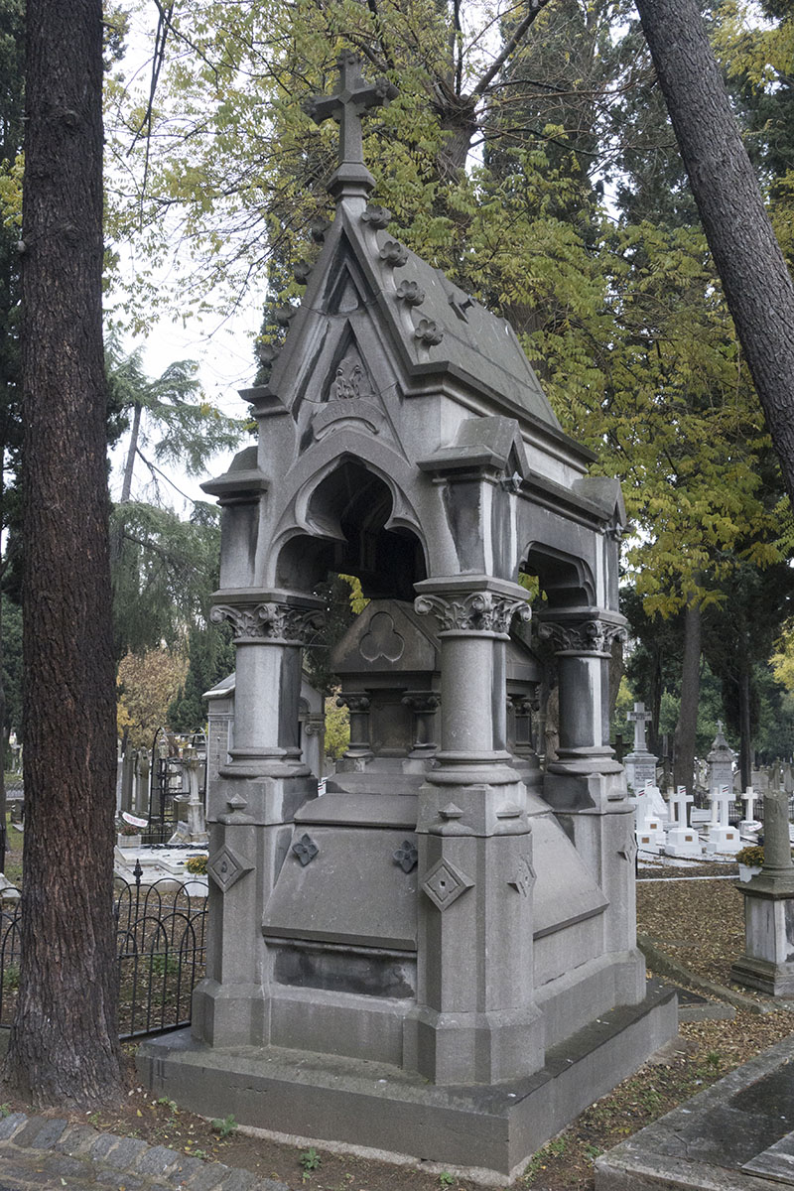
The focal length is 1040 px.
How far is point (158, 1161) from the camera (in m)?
4.430
